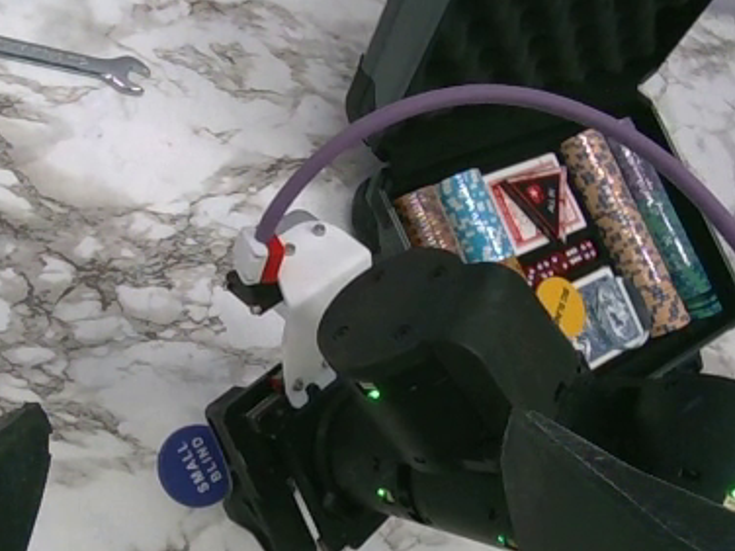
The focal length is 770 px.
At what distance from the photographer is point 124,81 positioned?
19.12 inches

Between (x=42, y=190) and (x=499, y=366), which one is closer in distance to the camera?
(x=499, y=366)

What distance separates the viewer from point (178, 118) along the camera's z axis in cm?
49.8

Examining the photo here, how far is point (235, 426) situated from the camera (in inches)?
13.15

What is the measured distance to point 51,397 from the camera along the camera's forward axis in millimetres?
402

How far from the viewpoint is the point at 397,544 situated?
48.7 centimetres

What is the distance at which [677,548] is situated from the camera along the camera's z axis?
8.3 centimetres

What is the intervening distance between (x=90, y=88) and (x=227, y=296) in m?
0.154

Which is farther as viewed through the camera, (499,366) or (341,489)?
(341,489)

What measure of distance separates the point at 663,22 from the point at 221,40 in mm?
356

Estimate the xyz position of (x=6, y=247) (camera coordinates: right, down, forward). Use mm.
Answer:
(-202, -16, 415)

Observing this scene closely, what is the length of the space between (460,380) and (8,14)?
381 mm

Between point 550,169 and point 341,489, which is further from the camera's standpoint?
point 550,169

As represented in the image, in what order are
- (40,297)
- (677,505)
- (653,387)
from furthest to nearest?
(40,297)
(653,387)
(677,505)

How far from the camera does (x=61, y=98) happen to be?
18.11 inches

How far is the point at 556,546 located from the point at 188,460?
0.342 meters

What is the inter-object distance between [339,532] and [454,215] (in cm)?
26.3

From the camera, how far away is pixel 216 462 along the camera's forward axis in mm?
437

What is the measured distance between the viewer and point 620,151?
0.664 metres

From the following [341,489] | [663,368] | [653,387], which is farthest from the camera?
[663,368]

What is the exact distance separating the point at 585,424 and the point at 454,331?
0.236ft

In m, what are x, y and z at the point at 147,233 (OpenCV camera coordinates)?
(-0.135, -0.025, 0.462)

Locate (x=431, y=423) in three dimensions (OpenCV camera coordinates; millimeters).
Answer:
(21, 49, 253)
